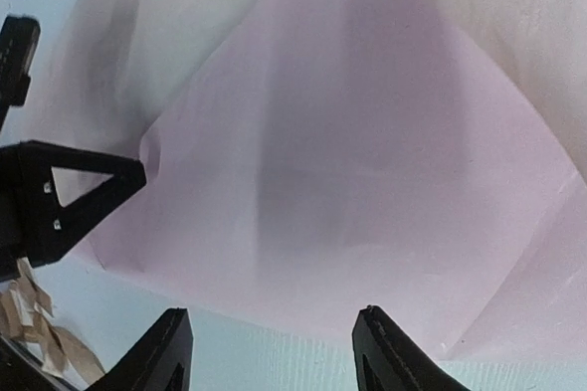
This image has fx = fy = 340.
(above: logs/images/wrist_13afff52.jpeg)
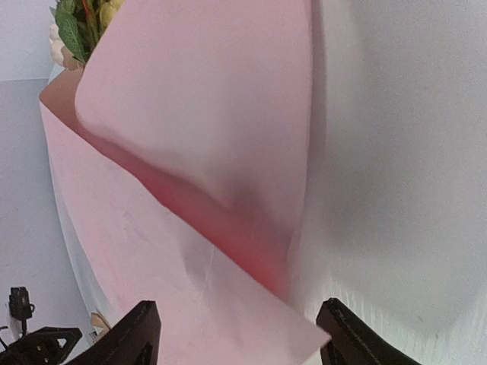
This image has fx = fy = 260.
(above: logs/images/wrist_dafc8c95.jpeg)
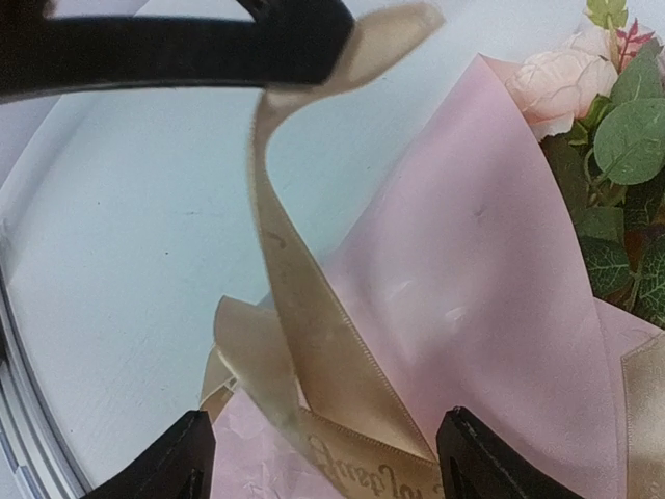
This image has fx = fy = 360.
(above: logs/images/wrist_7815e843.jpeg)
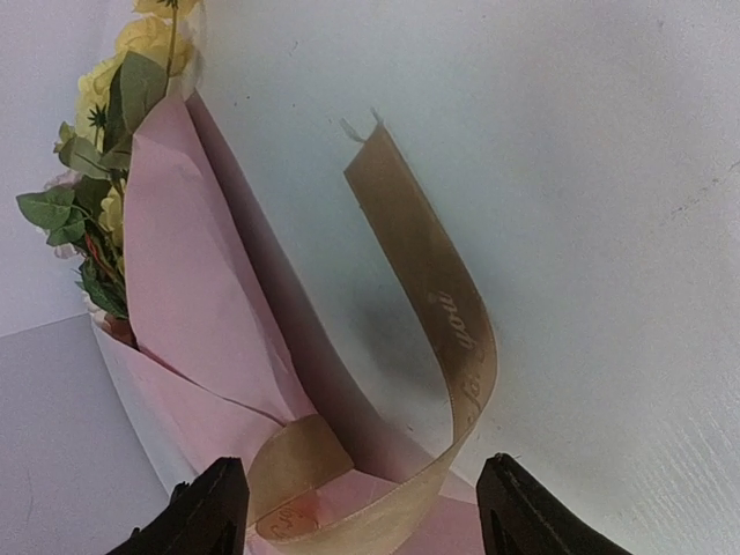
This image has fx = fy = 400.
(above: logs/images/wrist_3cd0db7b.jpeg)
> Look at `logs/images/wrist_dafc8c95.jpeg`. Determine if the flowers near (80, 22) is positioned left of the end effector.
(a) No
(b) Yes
(b) Yes
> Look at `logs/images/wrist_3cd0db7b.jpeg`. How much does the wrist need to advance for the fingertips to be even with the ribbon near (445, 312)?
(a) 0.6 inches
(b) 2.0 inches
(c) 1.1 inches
(b) 2.0 inches
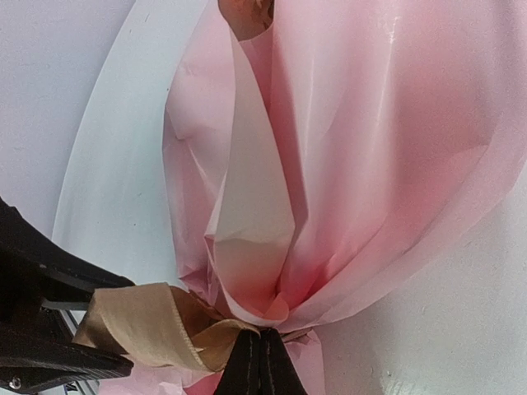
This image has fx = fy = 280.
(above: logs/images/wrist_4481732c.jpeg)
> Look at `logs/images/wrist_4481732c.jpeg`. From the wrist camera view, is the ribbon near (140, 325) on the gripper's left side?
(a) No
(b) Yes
(b) Yes
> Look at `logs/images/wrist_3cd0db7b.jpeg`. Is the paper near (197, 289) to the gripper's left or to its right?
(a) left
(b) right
(a) left
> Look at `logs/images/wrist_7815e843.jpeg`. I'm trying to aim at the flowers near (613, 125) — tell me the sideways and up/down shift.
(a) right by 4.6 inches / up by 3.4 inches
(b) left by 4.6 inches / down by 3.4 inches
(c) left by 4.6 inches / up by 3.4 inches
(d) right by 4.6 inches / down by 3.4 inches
(a) right by 4.6 inches / up by 3.4 inches
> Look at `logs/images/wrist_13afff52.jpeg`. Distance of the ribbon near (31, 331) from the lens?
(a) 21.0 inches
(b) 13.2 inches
(b) 13.2 inches
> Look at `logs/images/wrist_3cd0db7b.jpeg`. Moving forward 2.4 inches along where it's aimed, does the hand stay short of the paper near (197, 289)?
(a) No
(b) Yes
(b) Yes
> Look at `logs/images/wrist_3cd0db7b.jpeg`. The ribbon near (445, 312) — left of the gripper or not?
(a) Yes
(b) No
(b) No
